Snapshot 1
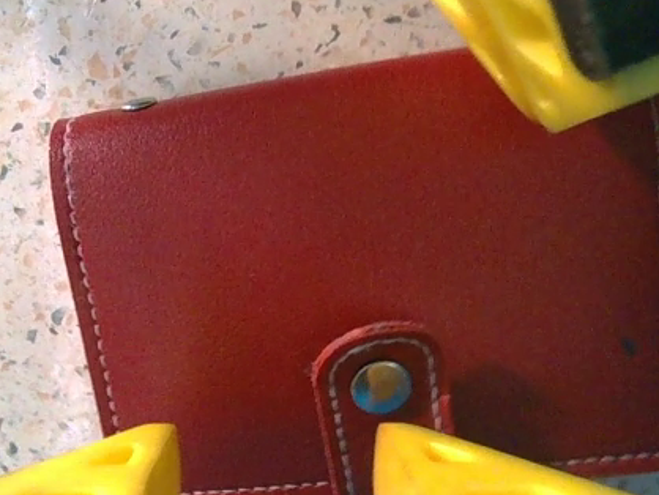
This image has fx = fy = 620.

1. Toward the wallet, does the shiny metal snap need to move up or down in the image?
up
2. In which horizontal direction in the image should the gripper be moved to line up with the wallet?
right
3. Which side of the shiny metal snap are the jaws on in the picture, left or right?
left
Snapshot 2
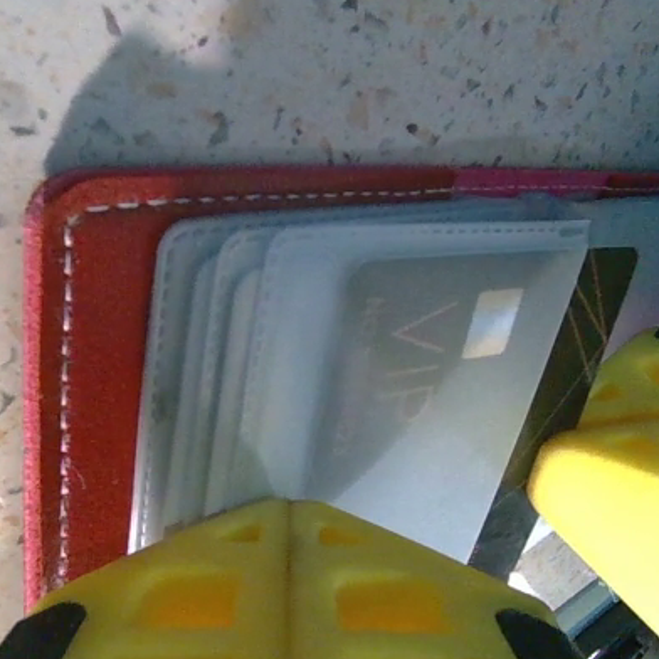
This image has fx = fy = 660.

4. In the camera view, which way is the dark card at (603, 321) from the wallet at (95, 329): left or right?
right
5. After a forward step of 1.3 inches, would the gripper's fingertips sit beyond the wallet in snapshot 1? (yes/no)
yes
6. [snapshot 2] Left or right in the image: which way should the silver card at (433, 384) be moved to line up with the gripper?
left
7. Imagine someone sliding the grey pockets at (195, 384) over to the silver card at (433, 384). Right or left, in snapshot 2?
right
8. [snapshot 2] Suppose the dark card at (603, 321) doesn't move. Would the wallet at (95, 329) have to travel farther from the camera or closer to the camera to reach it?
farther
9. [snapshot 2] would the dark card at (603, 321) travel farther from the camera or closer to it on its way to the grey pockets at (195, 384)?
closer
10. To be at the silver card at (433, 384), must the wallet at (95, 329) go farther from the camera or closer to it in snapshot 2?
farther
